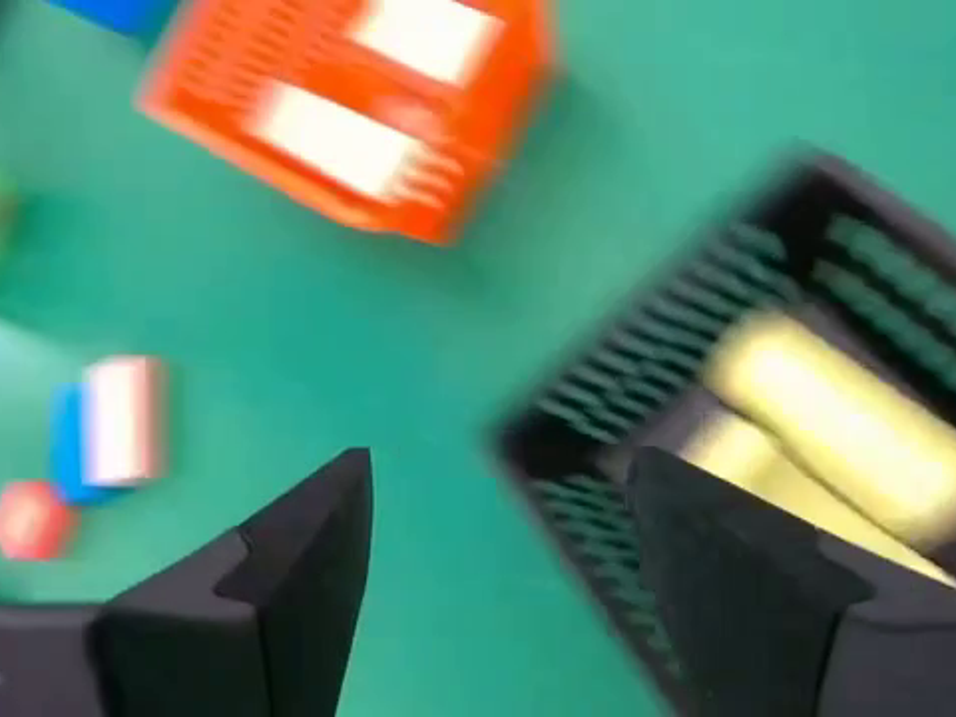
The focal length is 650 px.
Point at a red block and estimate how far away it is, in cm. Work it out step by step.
Location: (30, 520)
Opposite edges: (31, 482), (31, 558)
Size in the image = 558 - 482 = 76 px
True size ≈ 3.8 cm
Depth = focal length * true size / size in the image = 650 * 3.8 / 76 = 32.5 cm
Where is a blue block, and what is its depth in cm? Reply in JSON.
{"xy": [80, 494], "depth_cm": 31.6}
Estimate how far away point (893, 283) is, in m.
0.151
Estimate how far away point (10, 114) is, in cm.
45.7
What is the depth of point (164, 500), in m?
0.306
